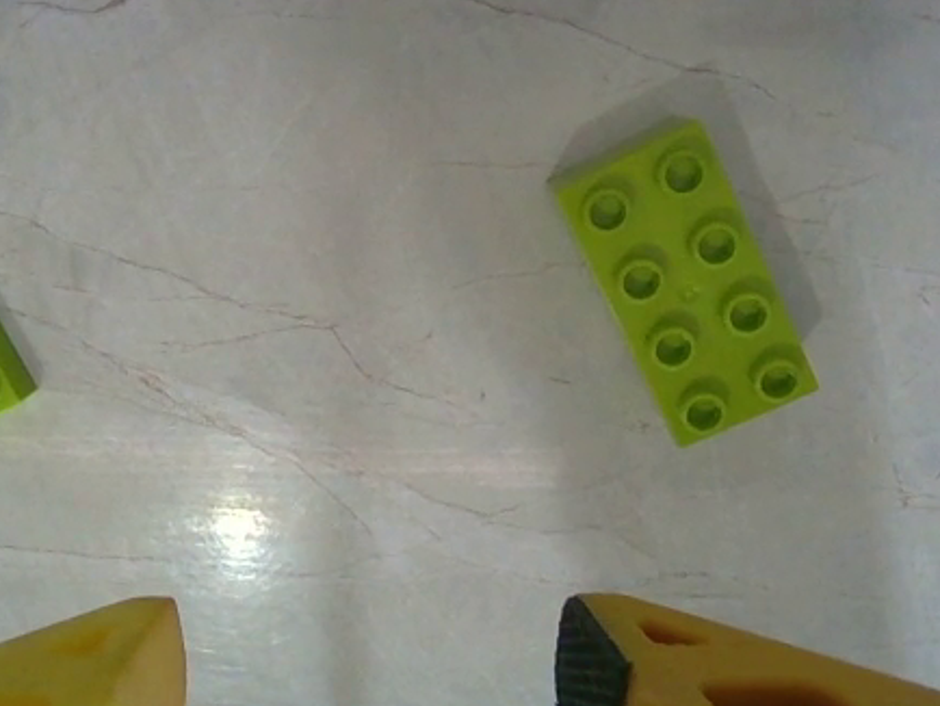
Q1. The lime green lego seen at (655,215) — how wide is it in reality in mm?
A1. Roughly 31 millimeters

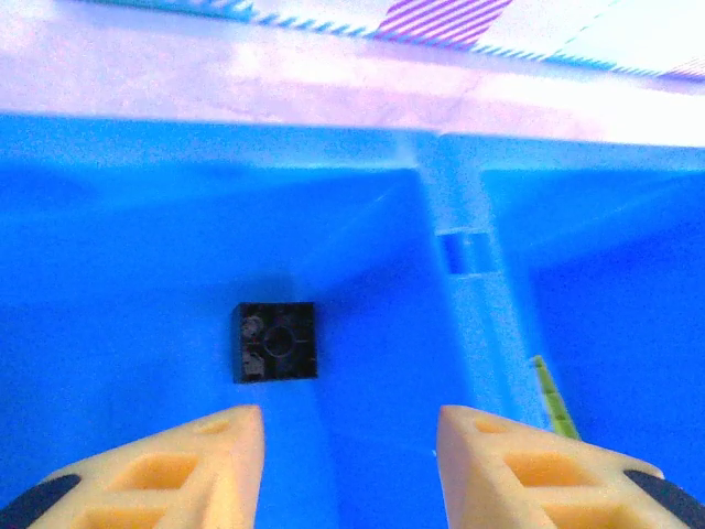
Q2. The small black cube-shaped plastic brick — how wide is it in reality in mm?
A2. Roughly 34 millimeters

